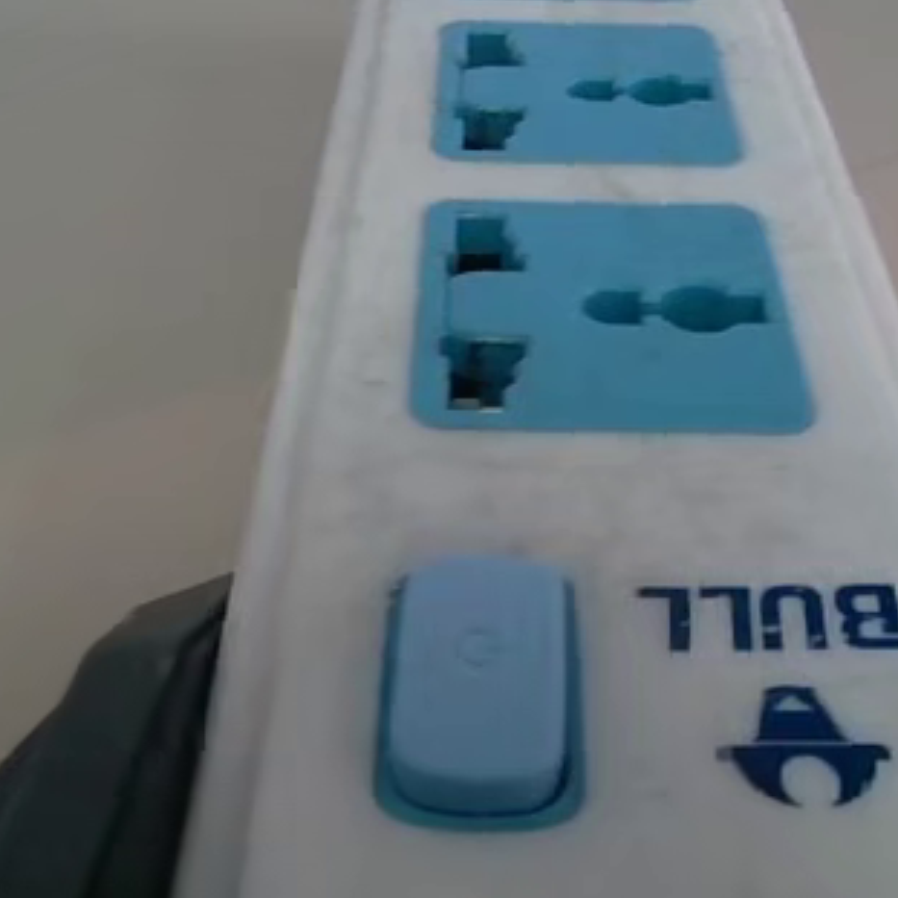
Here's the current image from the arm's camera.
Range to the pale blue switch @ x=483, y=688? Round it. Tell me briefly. It's 7 centimetres away.
